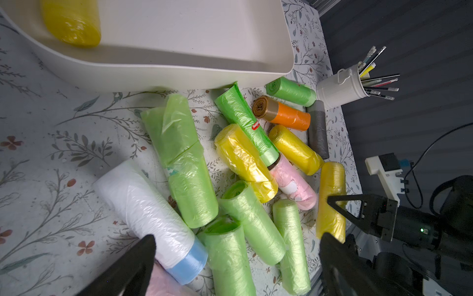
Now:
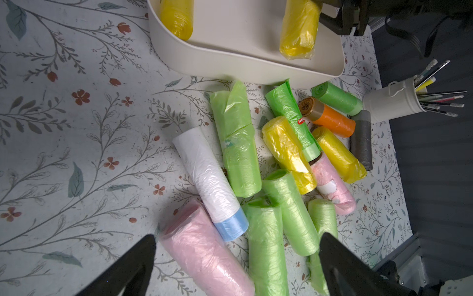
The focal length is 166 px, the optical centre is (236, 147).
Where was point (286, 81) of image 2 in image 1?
[235, 84]
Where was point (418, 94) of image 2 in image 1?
[362, 79]
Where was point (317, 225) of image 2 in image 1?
[282, 229]
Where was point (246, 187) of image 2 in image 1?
[199, 218]
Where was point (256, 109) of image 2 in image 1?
[206, 117]
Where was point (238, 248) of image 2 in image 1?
[202, 278]
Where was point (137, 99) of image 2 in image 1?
[29, 136]
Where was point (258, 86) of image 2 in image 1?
[205, 91]
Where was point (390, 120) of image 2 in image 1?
[342, 106]
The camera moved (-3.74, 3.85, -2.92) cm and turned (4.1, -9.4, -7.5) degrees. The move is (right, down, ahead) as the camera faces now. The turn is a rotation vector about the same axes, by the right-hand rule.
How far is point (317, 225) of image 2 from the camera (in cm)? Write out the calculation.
In image 1: (282, 229)
Lens distortion: small, but non-square pixels can throw off triangulation
Estimated depth ≈ 30.1 cm
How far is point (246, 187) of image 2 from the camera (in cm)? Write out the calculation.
In image 1: (199, 218)
Lens distortion: small, but non-square pixels can throw off triangulation
Estimated depth ≈ 22.9 cm
